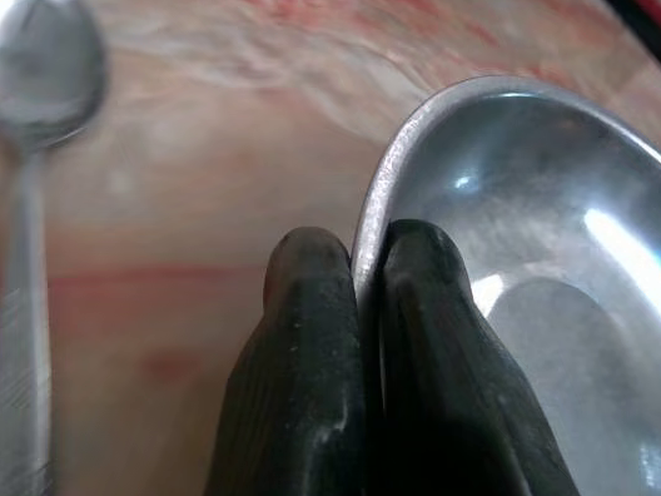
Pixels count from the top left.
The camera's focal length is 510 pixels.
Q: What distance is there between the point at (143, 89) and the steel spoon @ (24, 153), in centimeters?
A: 5.0 centimeters.
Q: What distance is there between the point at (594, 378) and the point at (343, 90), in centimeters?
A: 14.4 centimeters.
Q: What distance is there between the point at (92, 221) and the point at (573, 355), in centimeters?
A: 14.8 centimeters.
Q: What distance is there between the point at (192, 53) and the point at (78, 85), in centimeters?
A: 6.0 centimeters.
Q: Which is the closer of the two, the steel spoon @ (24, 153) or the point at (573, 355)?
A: The steel spoon @ (24, 153).
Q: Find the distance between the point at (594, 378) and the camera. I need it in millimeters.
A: 160 millimeters.
